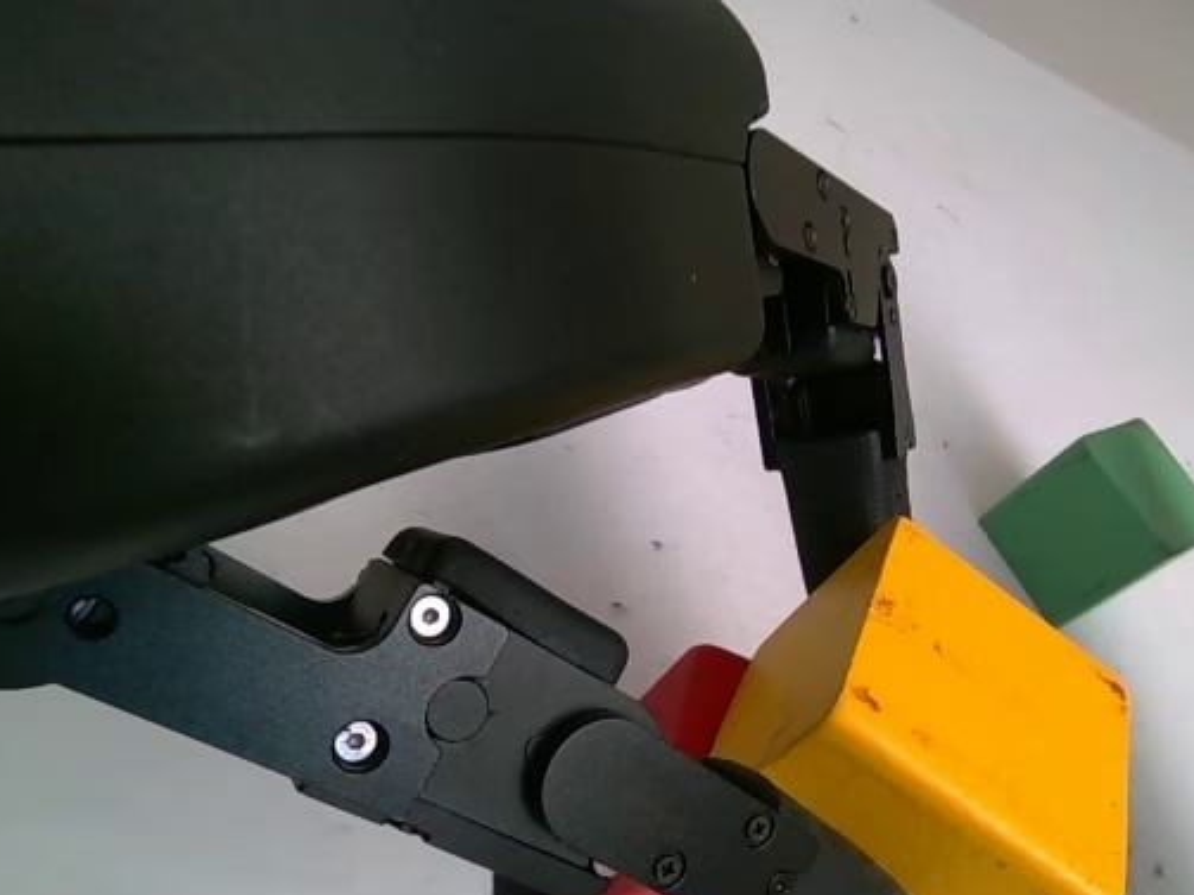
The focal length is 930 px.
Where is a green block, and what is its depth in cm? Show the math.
Position in the image: (1114, 509)
Edge pixels: (1016, 574), (1180, 465)
Span in the image = √((1180 - 1016)² + (574 - 465)²) = 197 px
True span ≈ 6.2 cm
Distance from the camera = focal length · true span / span in the image = 930 · 6.2 / 197 = 29.3 cm
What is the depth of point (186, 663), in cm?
7.3
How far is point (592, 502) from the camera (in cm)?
23.3
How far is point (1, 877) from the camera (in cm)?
13.9
